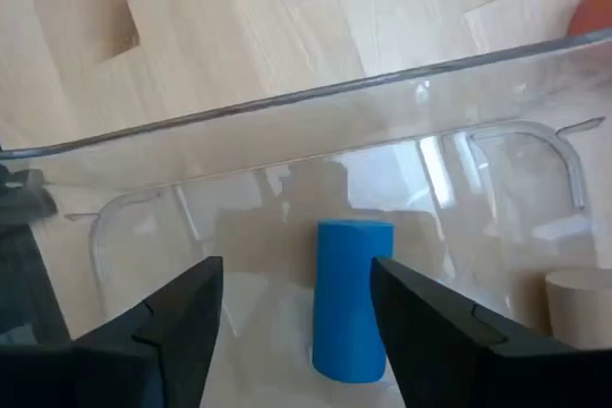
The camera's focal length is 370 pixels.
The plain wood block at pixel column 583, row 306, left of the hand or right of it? Right.
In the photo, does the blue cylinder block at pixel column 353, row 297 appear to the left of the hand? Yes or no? No.
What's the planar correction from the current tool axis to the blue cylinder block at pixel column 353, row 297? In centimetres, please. 2.4 centimetres right, 2.7 centimetres down.
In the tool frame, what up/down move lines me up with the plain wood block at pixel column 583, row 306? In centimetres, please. 2.8 centimetres down.
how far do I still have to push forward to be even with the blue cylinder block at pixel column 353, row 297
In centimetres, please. 2.6 centimetres.
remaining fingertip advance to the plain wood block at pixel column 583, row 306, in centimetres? 2.0 centimetres.
